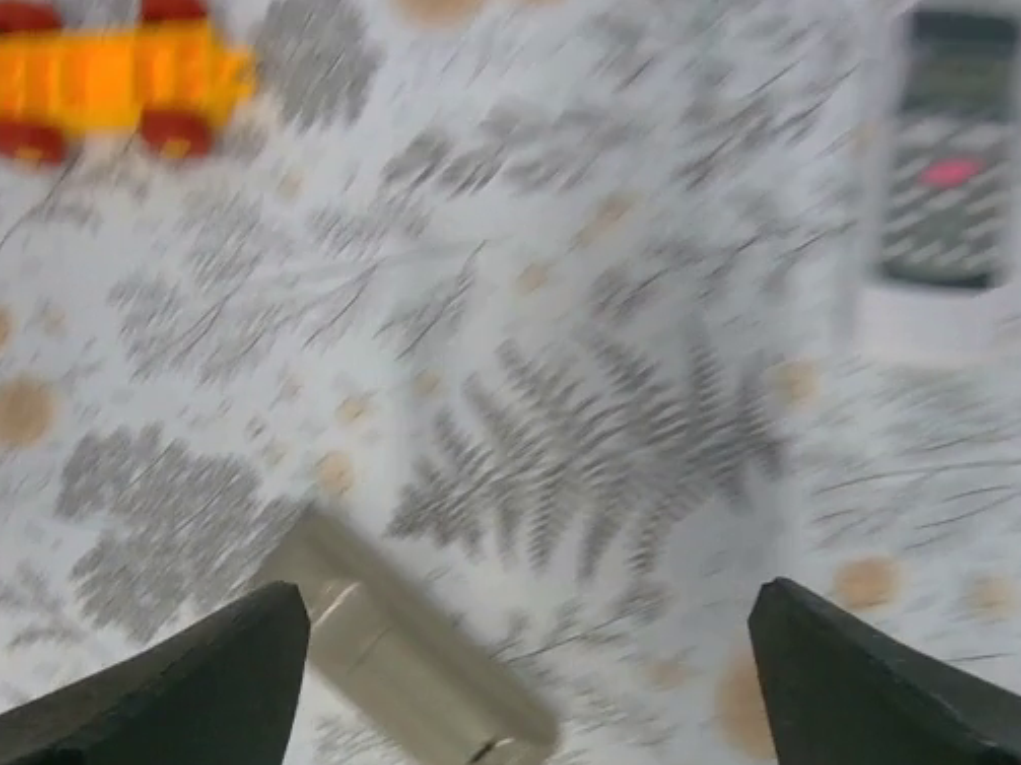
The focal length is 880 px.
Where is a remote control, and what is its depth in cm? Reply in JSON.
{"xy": [938, 163], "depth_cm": 31.1}
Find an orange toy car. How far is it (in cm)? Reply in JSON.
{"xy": [149, 78], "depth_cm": 34.0}
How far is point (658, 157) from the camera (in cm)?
33.9
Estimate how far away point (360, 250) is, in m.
0.354
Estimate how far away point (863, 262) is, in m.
0.317
